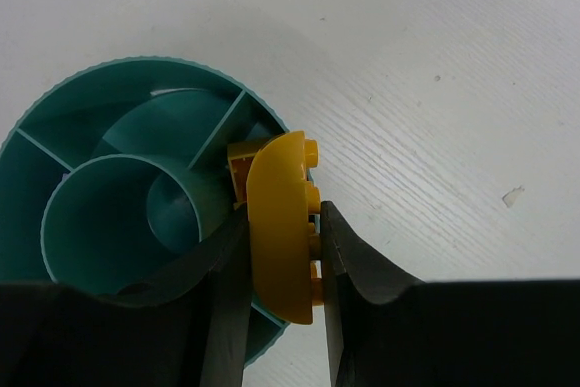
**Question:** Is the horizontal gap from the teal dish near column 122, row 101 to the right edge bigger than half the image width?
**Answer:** Yes.

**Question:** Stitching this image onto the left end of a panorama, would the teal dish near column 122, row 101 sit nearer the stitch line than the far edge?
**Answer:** No.

